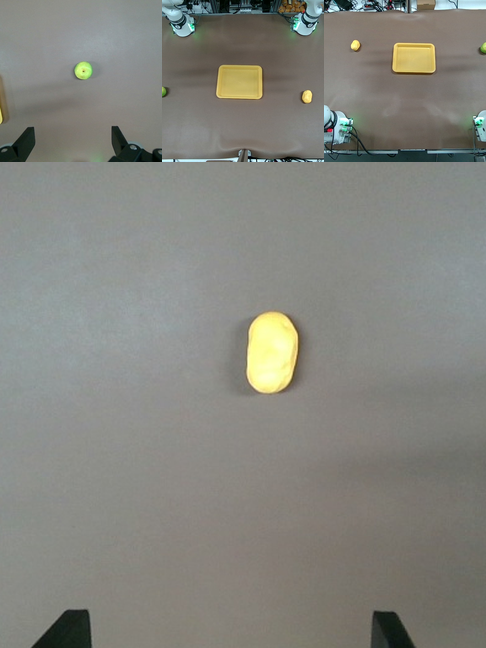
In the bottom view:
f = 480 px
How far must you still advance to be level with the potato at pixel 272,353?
39.0 centimetres
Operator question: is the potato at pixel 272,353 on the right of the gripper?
yep
